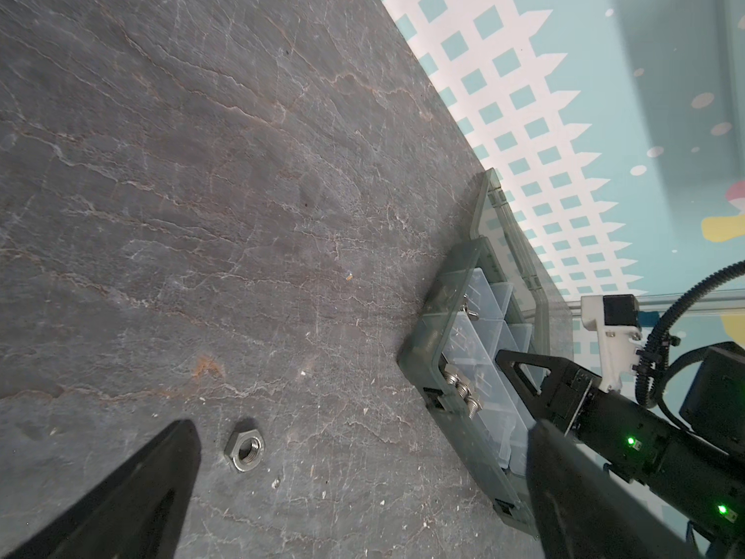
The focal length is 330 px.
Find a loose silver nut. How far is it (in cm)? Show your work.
Pixel: (244, 445)
Edge pixels: (242, 431), (248, 471)
Size in pixels = sqrt((248 - 242)^2 + (471 - 431)^2) = 40 px
Physical size: about 2.5 cm
Depth = focal length * physical size / size in pixels = 330 * 2.5 / 40 = 20.6 cm
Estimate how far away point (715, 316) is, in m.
0.701
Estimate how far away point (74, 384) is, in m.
0.164
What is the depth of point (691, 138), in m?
0.490
